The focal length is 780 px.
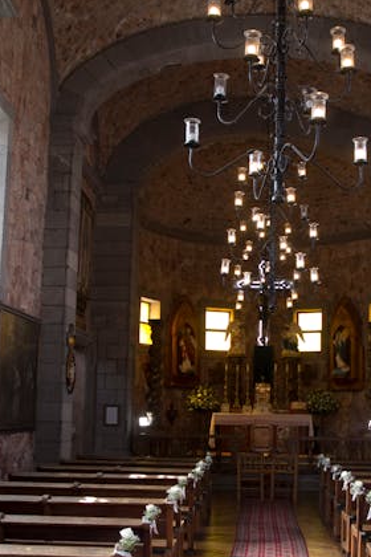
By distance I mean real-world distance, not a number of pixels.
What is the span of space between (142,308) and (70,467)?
943 centimetres

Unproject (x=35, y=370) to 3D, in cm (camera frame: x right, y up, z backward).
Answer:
(-231, -142, -1214)

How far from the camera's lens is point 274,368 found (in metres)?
21.8

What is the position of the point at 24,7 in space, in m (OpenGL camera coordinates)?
(-2.27, 3.83, -11.50)

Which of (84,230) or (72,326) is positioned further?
(84,230)

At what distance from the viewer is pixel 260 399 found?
18118mm

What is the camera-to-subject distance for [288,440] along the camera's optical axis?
17727 mm

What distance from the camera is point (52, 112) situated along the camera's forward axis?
1336 centimetres

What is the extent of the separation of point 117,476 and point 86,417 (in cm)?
725

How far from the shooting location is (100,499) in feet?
23.7

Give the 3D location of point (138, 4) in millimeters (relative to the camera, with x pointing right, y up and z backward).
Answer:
(-759, 4487, -13212)

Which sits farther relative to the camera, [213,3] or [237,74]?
[237,74]

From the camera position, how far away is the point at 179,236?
71.7 ft

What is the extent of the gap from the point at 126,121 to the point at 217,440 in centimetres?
792

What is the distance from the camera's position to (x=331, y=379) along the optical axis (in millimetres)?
21216

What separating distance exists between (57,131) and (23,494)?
22.2 feet

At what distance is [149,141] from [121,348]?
4751 millimetres

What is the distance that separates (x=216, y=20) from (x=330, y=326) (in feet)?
49.0

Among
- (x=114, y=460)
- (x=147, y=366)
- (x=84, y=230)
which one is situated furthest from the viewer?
(x=147, y=366)

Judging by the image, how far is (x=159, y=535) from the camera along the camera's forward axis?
304 inches

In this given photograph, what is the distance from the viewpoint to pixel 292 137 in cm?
2061

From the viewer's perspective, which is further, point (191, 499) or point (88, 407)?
point (88, 407)

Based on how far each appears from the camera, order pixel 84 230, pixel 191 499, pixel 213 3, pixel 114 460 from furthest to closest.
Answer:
pixel 84 230, pixel 114 460, pixel 191 499, pixel 213 3
